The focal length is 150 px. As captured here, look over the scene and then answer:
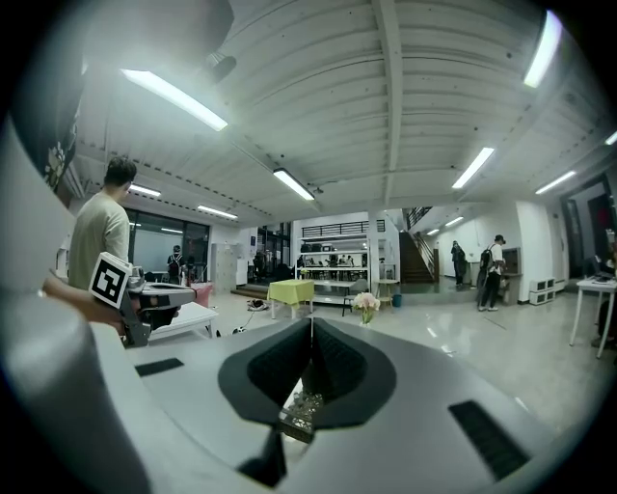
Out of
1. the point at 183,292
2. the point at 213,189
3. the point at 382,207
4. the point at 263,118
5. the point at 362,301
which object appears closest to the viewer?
the point at 183,292

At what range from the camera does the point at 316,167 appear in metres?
2.410

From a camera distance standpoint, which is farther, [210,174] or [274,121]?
[210,174]

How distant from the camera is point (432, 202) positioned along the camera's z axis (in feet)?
9.866

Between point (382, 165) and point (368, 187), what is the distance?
2.705 ft

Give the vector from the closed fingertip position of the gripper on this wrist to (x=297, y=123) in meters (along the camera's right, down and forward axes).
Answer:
(-0.174, -1.581, 1.369)

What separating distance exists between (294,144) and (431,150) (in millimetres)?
2134

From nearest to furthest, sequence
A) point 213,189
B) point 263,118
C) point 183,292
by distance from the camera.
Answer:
point 183,292, point 263,118, point 213,189

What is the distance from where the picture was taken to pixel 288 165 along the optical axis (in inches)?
91.62

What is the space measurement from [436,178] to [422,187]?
0.425 m

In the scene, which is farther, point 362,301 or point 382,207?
point 382,207

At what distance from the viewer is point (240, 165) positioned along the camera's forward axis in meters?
2.202

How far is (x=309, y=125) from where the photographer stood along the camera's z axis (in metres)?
1.510

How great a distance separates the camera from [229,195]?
326.6 centimetres

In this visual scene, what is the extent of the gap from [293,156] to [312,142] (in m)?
0.433

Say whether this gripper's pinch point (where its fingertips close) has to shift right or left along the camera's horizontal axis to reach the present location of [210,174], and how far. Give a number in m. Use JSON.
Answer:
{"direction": "left", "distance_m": 1.964}

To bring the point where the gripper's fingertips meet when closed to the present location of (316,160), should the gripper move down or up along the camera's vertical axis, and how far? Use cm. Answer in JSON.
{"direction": "up", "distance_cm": 150.5}

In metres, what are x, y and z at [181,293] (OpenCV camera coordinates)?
(-0.238, 0.085, 0.206)

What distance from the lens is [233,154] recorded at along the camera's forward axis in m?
1.914

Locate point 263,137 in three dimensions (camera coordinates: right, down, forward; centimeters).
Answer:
(-66.3, -150.6, 165.8)

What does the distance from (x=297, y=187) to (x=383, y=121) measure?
5.447ft

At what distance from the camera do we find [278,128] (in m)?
1.538

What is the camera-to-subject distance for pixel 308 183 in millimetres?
2963

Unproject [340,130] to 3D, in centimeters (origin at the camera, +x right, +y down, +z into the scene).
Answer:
(37.5, -152.3, 158.0)

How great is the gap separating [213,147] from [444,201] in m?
5.017

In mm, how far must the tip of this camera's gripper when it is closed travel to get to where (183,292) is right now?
253

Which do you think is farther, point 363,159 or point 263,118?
point 363,159
